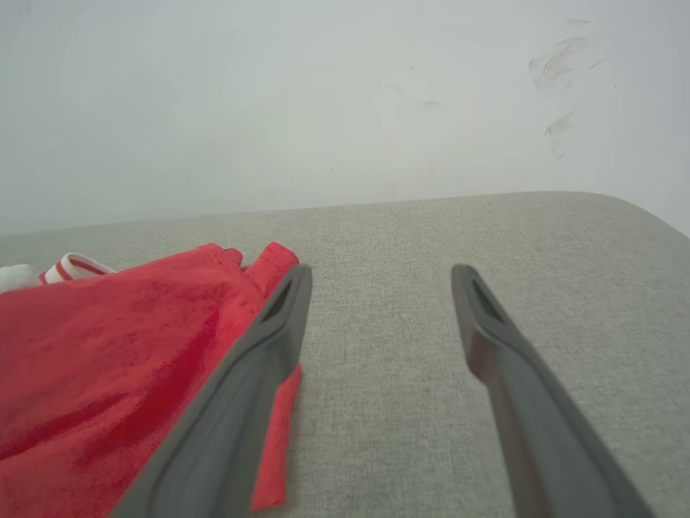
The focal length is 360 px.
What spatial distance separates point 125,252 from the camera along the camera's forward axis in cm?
36.1

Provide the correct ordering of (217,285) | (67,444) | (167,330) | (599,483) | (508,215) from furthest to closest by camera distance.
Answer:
1. (508,215)
2. (217,285)
3. (167,330)
4. (67,444)
5. (599,483)

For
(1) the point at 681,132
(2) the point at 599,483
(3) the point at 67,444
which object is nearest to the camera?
(2) the point at 599,483

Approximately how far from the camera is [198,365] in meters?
0.203

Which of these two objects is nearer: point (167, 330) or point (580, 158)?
point (167, 330)

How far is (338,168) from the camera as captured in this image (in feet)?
1.926

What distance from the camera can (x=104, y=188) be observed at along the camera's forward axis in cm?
62.6

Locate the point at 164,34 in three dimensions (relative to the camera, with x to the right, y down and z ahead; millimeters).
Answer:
(-250, -312, 495)

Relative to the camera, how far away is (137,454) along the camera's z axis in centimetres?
17.1

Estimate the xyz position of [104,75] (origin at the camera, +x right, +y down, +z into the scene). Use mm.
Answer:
(-351, -269, 528)

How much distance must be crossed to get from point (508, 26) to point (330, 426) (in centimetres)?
55.0

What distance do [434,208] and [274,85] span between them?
1.044 ft

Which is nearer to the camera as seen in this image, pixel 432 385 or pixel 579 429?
pixel 579 429

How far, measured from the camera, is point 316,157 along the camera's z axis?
1.896 feet

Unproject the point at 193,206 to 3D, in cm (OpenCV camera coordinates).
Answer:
(-26.3, -9.2, 63.6)

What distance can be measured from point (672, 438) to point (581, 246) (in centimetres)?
17.4

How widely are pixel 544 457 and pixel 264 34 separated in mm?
572

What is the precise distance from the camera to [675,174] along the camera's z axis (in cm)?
55.4

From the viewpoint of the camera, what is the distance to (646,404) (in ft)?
0.544

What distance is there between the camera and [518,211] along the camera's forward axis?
35.4 cm

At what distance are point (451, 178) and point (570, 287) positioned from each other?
37.5 centimetres

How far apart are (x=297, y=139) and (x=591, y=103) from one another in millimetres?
466

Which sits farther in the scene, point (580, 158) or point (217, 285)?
point (580, 158)
